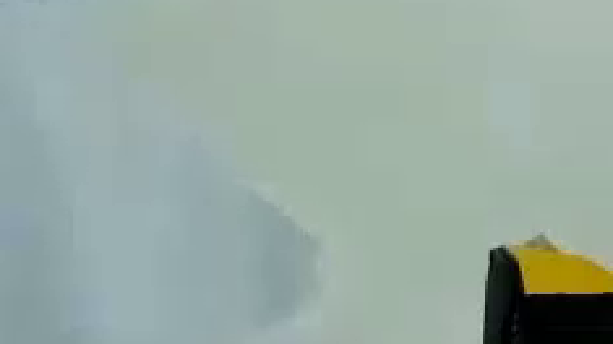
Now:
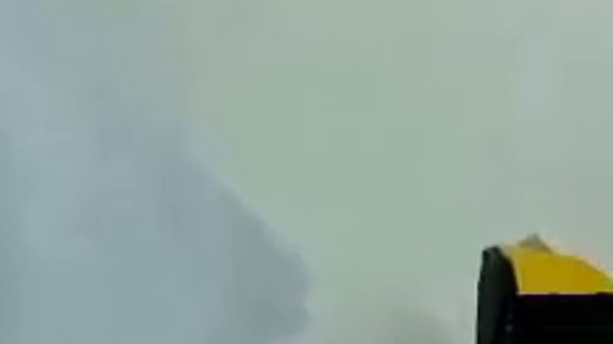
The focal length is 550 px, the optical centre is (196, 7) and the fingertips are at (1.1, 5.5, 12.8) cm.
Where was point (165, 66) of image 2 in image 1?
[185, 89]
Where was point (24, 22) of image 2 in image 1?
[53, 57]
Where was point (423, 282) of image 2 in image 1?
[426, 290]
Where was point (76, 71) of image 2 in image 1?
[106, 97]
